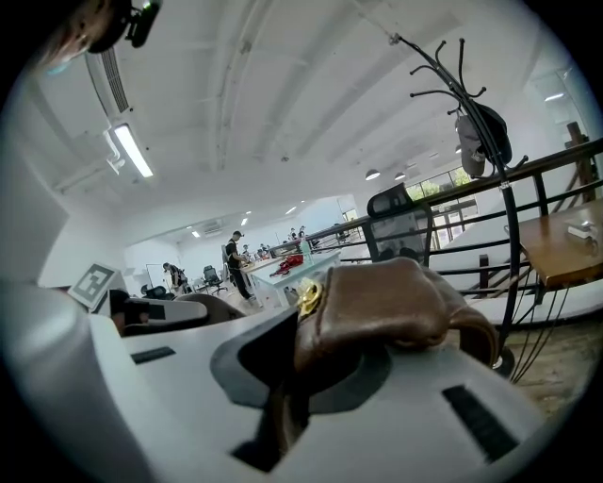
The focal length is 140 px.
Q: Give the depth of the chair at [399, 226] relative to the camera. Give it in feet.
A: Roughly 2.5 ft.
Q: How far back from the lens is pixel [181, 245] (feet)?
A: Approximately 16.0 ft.
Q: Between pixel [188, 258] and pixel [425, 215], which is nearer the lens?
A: Pixel [425, 215] is closest.
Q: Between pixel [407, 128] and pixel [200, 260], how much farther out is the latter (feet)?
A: Pixel [200, 260] sits 6.8 ft further back.
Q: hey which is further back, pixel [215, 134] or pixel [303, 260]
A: The more distant is pixel [215, 134].
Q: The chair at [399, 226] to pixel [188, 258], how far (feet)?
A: About 22.5 ft, straight-line.
